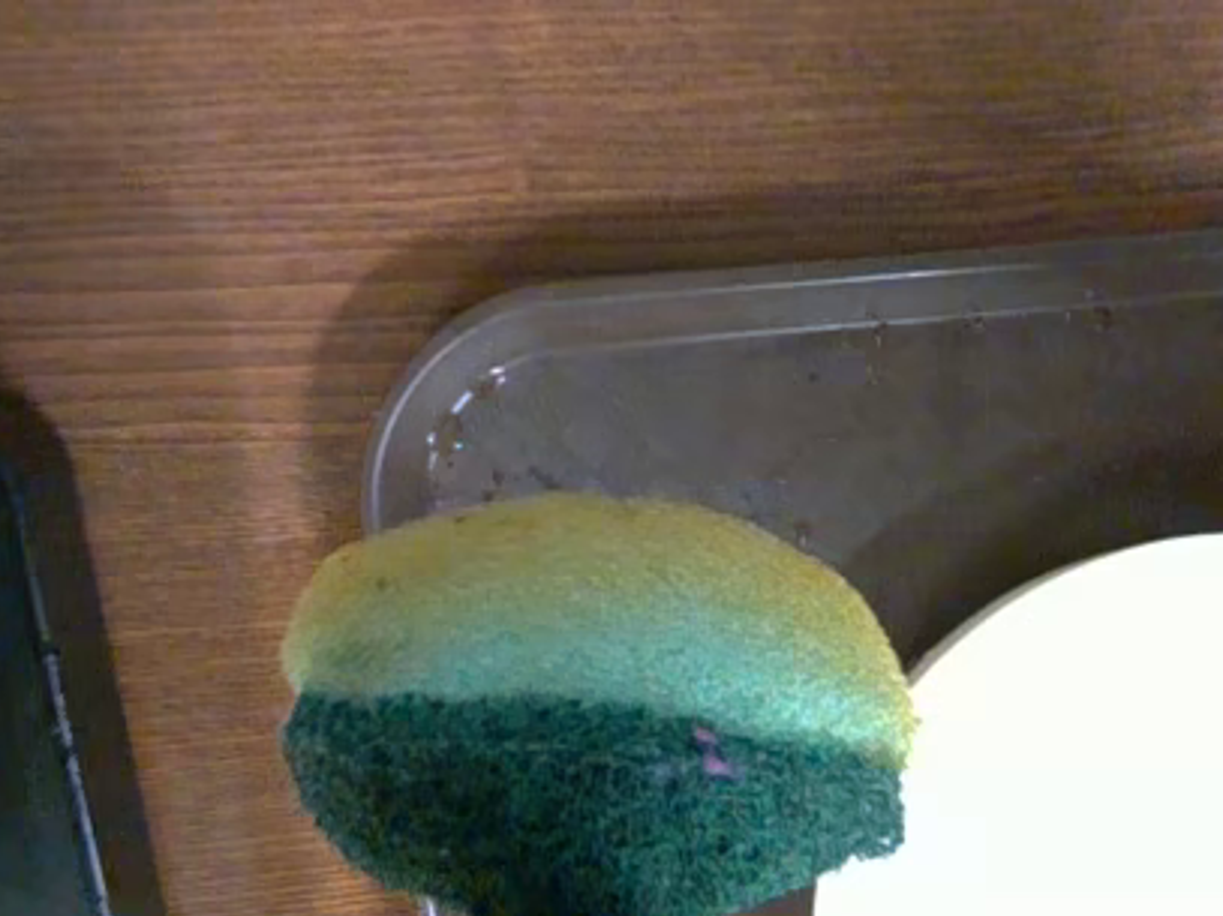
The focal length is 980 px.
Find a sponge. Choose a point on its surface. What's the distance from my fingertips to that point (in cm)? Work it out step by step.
Where the fingertips would meet: at (594, 887), depth ~ 9.5 cm
Sponge: at (596, 734), depth ~ 7.4 cm
Ahead = object depth - fingertip depth = 7.4 - 9.5 = -2.1 cm
Right of the fingertips ~ 0.0 cm
Down from the fingertips ~ -1.9 cm
Total distance = sqrt(ahead**2 + right**2 + down**2) = sqrt((-2.1)**2 + 0.0**2 + (-1.9)**2) = 2.8 cm
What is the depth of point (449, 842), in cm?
7.5
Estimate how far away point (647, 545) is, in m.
0.081
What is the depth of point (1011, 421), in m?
0.242
